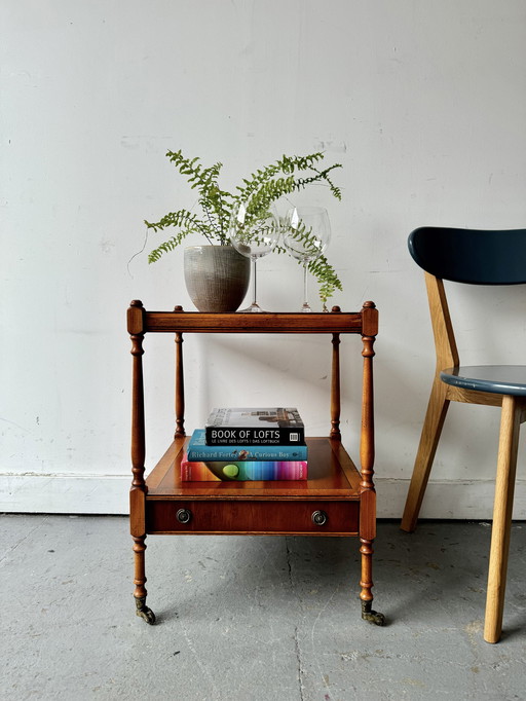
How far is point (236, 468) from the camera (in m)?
1.003
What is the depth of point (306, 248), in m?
1.084
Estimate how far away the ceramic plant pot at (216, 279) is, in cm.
104.7
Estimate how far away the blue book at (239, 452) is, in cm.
100.1
